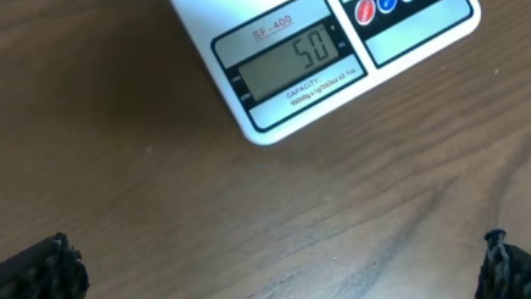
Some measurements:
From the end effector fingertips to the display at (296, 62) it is 16.2 centimeters.
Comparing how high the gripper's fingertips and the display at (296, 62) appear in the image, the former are lower.
